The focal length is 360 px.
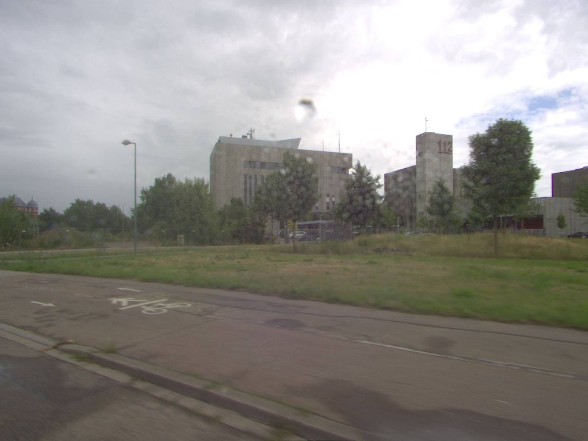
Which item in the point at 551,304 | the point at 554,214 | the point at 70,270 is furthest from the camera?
the point at 554,214

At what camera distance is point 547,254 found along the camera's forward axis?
17.5 m

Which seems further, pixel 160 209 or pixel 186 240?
pixel 186 240

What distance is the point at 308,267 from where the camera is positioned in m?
14.0

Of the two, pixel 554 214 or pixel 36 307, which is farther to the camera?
pixel 554 214

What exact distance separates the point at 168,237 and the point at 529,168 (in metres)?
41.8

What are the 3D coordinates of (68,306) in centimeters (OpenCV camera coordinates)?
(-438, 161, 723)

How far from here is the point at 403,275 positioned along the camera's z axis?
36.4 ft

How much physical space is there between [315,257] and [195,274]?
9.13m

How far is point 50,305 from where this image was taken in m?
7.36

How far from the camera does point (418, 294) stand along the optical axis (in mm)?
7649

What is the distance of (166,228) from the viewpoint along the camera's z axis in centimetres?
4645

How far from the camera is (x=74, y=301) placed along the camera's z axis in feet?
25.1

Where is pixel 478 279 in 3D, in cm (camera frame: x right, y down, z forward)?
(542, 165, 1030)

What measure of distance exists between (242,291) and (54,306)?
366 cm

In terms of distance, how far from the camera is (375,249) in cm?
2250

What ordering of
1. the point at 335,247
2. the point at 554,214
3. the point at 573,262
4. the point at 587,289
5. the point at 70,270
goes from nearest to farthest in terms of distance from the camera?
the point at 587,289
the point at 70,270
the point at 573,262
the point at 335,247
the point at 554,214

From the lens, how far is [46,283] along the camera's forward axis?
10.4 m

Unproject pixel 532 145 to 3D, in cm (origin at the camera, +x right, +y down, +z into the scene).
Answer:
(1189, -358, 1746)

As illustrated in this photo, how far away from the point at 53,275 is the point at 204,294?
715 centimetres

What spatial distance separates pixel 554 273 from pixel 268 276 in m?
8.86

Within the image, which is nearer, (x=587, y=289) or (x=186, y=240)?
(x=587, y=289)

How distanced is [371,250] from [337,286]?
13761mm
